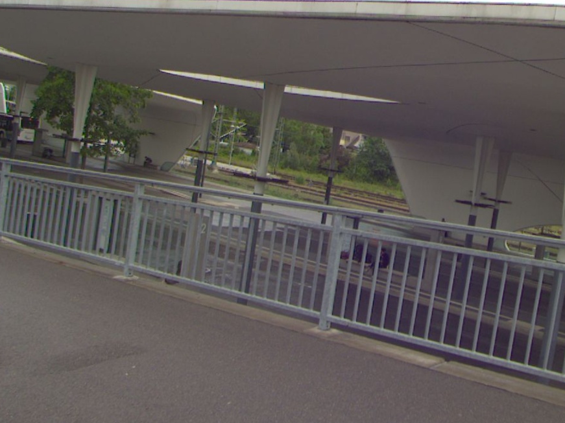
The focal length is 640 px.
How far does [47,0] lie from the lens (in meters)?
17.2

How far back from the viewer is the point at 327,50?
43.4 ft

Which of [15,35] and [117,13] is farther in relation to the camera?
[15,35]

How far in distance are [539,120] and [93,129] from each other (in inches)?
1231

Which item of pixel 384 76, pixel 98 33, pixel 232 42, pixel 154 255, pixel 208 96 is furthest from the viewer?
pixel 208 96

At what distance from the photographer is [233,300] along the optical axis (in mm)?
21506

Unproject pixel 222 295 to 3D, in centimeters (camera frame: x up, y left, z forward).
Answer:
(-271, 190, 2197)

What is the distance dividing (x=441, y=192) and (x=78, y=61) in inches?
1267

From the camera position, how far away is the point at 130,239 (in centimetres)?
680

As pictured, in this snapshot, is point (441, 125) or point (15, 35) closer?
point (15, 35)

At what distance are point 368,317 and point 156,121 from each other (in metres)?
52.5

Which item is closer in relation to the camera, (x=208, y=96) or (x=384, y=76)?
(x=384, y=76)

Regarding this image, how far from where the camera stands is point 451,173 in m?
48.2

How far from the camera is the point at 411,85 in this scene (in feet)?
44.8

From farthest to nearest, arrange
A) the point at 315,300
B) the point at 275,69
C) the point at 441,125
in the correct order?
the point at 441,125
the point at 315,300
the point at 275,69

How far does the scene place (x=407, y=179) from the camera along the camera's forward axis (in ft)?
167

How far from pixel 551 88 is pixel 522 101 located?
158 cm

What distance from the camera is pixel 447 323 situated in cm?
2229

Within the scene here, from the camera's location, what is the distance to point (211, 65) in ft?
57.2

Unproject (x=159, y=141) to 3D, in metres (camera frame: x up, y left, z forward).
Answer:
(7.16, 12.72, 70.32)

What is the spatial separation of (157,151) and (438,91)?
195 feet

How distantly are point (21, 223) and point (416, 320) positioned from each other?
54.3 ft

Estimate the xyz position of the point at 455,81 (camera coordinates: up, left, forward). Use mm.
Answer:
(2504, -3456, 12431)
